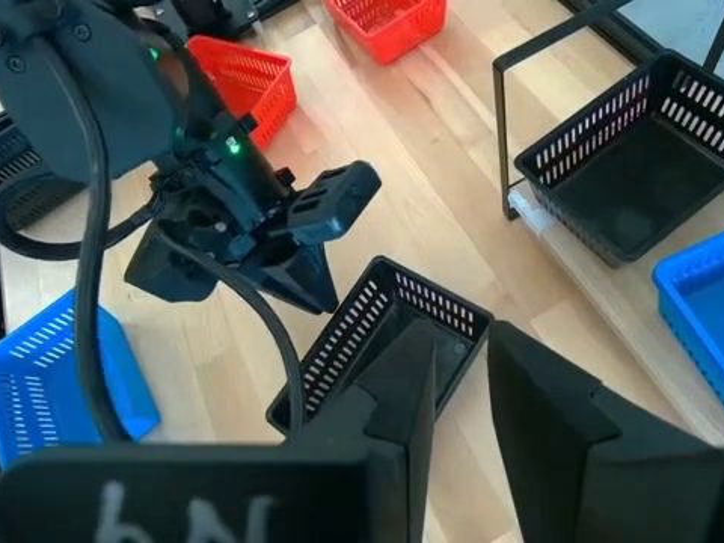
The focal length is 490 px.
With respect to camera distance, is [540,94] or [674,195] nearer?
[674,195]

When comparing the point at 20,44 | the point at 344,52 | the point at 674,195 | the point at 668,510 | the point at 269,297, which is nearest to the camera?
the point at 668,510

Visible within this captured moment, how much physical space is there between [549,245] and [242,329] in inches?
11.19

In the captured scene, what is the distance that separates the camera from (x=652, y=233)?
0.360 meters

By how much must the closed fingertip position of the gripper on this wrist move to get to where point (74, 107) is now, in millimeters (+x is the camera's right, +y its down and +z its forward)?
(-126, -79, 81)

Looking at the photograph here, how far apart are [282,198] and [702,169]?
0.332 meters

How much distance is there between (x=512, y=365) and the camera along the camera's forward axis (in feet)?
0.277

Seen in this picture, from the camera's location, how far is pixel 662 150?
390 mm

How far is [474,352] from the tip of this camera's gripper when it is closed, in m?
0.262

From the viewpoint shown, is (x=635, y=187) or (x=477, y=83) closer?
(x=635, y=187)

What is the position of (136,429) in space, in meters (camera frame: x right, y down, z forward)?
(-0.187, 0.132, 0.424)

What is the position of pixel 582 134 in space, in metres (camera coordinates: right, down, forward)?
(0.181, -0.111, 0.383)

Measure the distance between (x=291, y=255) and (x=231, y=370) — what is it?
0.606 feet

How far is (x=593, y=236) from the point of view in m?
0.334

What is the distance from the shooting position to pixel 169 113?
0.654 feet

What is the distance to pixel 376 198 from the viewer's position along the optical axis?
1.587 ft

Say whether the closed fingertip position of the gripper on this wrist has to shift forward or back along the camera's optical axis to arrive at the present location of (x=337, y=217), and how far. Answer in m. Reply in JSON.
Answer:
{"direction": "forward", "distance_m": 0.145}

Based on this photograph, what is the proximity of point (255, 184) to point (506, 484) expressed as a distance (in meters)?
0.268

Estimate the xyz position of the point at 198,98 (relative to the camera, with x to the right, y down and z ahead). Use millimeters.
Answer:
(-88, -94, 273)

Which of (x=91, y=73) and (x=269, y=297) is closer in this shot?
(x=91, y=73)

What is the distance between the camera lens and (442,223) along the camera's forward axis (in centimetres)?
44.9

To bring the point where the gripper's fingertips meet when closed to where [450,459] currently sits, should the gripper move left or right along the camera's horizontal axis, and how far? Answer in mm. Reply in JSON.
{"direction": "right", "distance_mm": 47}

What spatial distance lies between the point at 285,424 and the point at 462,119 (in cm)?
33.8

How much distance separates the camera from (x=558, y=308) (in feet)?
1.259

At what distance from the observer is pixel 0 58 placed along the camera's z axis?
0.614ft

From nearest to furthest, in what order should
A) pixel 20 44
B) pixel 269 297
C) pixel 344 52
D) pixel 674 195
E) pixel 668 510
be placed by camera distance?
pixel 668 510
pixel 20 44
pixel 674 195
pixel 269 297
pixel 344 52

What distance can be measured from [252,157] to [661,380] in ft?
0.985
